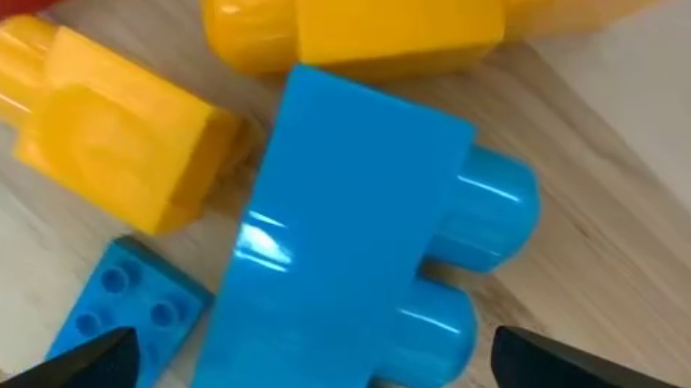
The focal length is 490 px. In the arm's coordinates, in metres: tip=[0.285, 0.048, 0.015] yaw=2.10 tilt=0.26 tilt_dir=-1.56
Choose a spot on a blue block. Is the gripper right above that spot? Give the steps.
Blue block: pixel (314, 335)
Spot straight below the gripper: (323, 348)
Offset right in the image ≈ -0.002 m
Offset up in the image ≈ 0.005 m
Image right, in the arm's axes = (cos(yaw), sin(yaw)) = (cos(2.10), sin(2.10)) = (-0.505, 0.863)
Image up, in the arm's axes = (-sin(yaw), cos(yaw)) = (-0.863, -0.505)
Move = offset right · image right + offset up · image up = -0.002 · (-0.505, 0.863) + 0.005 · (-0.863, -0.505) = (-0.003, -0.004) m
Goal = tip + move = (0.285, 0.048) + (-0.003, -0.004) = (0.282, 0.044) m
Length of the move = √((-0.003)² + (-0.004)²) = 0.005 m
Lined up (within 0.02 m)? 0.005 < 0.02, so yes
